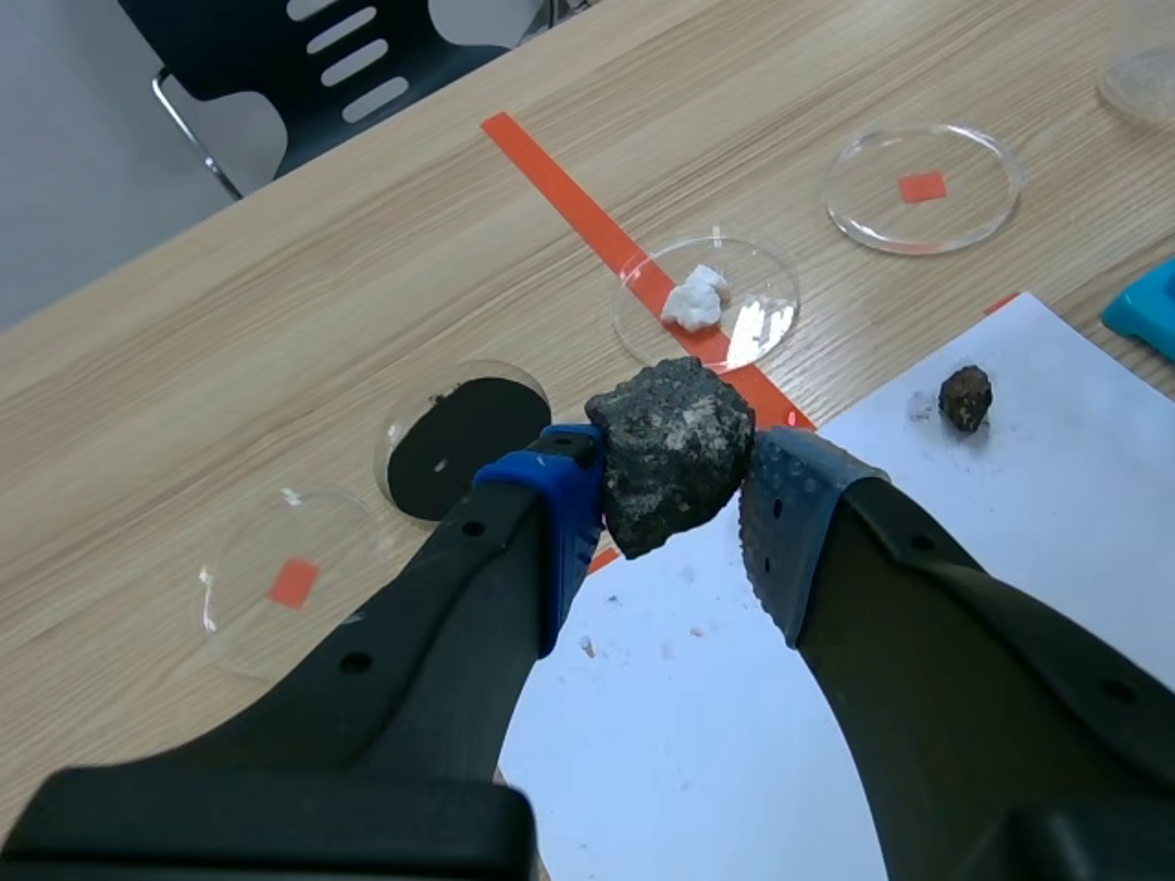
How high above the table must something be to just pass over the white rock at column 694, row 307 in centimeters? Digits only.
1.6
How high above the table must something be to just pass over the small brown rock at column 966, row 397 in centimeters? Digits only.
2.0
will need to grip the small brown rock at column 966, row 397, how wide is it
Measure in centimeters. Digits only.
2.1
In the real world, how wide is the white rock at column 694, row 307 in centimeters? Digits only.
2.6
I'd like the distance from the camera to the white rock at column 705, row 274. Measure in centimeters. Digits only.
35.1
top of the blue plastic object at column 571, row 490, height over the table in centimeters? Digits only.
18.1
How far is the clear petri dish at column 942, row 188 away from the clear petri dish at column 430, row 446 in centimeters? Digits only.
28.9
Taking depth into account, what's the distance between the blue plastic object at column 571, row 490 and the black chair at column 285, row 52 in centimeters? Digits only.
102.6
